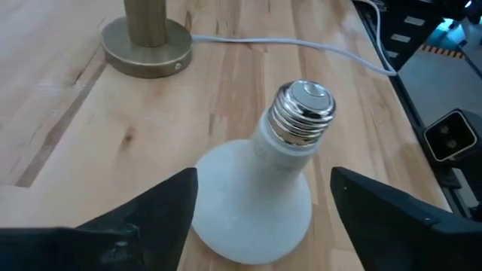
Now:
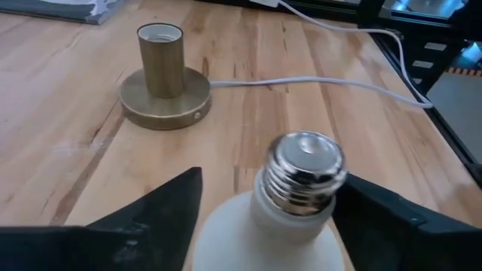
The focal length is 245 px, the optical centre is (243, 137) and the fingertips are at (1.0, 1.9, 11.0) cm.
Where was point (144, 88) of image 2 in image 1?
[126, 36]
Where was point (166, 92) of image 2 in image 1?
[148, 41]
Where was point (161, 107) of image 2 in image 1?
[143, 55]
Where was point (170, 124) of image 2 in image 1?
[151, 72]
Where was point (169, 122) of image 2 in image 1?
[151, 70]
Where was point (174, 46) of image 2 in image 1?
out of view
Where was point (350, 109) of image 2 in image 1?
[323, 72]
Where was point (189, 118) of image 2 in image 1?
[170, 68]
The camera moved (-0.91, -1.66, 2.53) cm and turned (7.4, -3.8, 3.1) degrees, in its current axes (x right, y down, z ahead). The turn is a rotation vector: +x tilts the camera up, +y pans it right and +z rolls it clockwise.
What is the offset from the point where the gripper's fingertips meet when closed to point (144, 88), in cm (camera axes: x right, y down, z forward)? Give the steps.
In image 1: (126, 36)
Lens distortion: small
Corrected for the turn = (126, 36) rotated by (-7.4, 3.8, -3.1) degrees = (146, 79)
Shift in y = 79 - 88 = -9 px, too small to triangulate
Depth by eye ≈ 26.0 cm
Right of the camera = (x - centre x) × depth / focal length = (144 - 243) × 26.0 / 245 = -10.5 cm
Down from the camera = (y - centre y) × depth / focal length = (88 - 137) × 26.0 / 245 = -5.2 cm
From the fingertips = (right, down, depth) - fingertips = (-10.5, -5.2, 26.0) - (1.0, 1.9, 11.0) = (-11.5, -7.1, 15.0) cm
Between the fingers? no
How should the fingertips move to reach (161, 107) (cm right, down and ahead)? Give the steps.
In image 1: (143, 55)
Lens distortion: small
Corrected for the turn = (143, 55) rotated by (-7.4, 3.8, -3.1) degrees = (161, 95)
Shift in y = 95 - 107 = -12 px
Pixels from centre = 95 - 137 = -42 px
Depth = (focal length × move down - pixels from centre × move ahead) / shift = (245 × (-1.66) - (-42) × 2.53) / (-12) = (-406.7 - (-106.26)) / (-12) = -300.44 / (-12) = 25.0 cm
Right of the camera = (x - centre x) × depth / focal length = (161 - 243) × 25.0 / 245 = -8.4 cm
Down from the camera = (y - centre y) × depth / focal length = (107 - 137) × 25.0 / 245 = -3.1 cm
From the fingertips = (right, down, depth) - fingertips = (-8.4, -3.1, 25.0) - (1.0, 1.9, 11.0) = (-9.4, -5.0, 14.0) cm
Between the fingers? no
